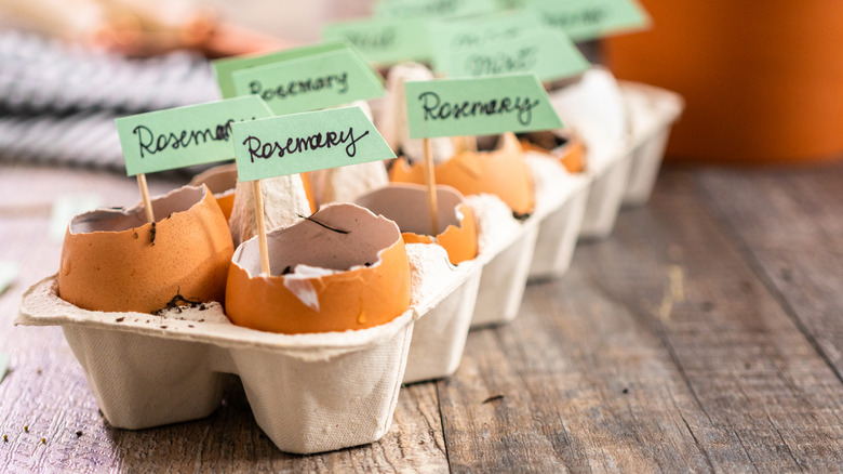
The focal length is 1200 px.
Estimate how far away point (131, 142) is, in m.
0.33
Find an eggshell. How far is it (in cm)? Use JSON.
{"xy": [321, 275], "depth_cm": 30.9}
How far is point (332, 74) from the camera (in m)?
0.37
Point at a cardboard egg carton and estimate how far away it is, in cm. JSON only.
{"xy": [361, 359], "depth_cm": 31.9}
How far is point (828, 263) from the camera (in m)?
0.46
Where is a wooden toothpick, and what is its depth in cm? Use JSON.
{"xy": [431, 186], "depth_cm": 35.8}
